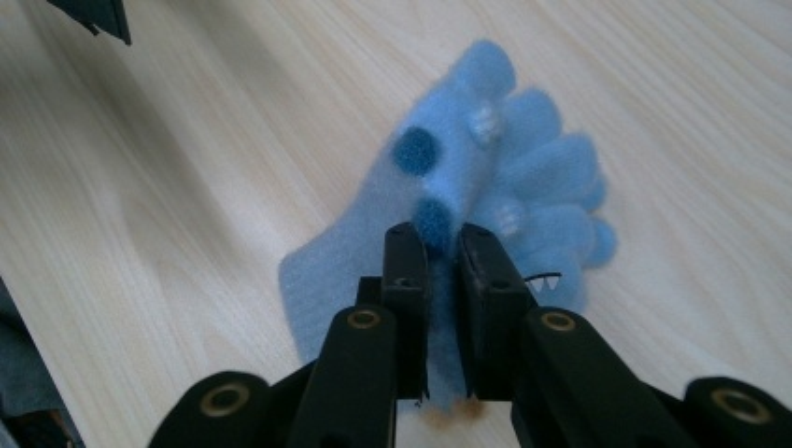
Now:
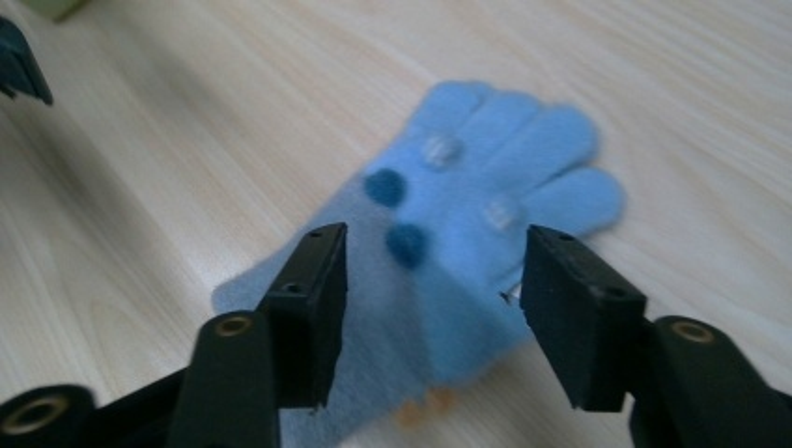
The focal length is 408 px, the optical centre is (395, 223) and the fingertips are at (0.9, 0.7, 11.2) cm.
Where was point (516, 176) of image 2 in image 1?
[529, 190]
